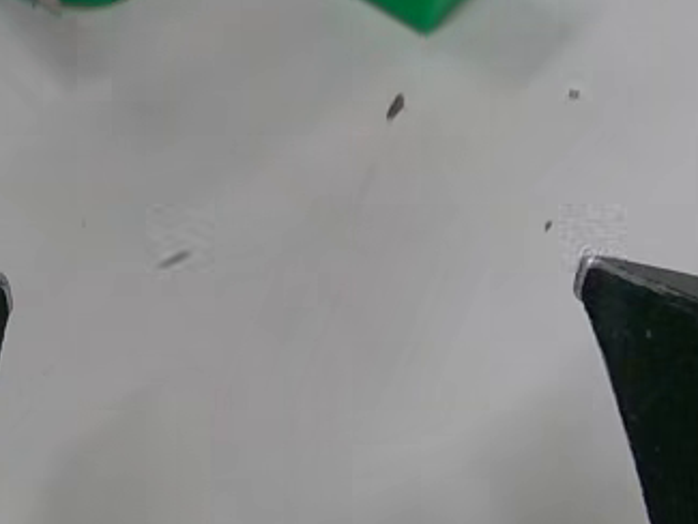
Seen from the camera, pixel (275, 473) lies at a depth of 145 millimetres.
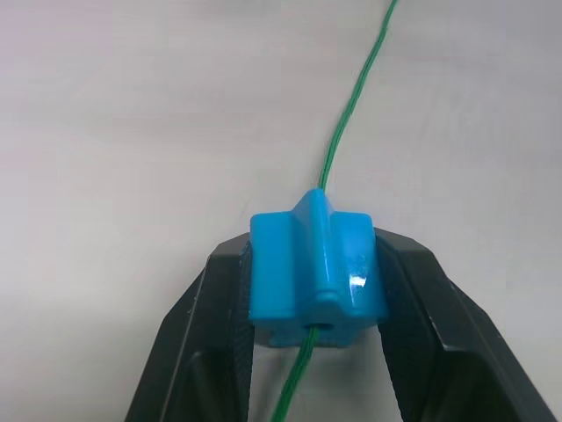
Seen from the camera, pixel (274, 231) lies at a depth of 88 millimetres.
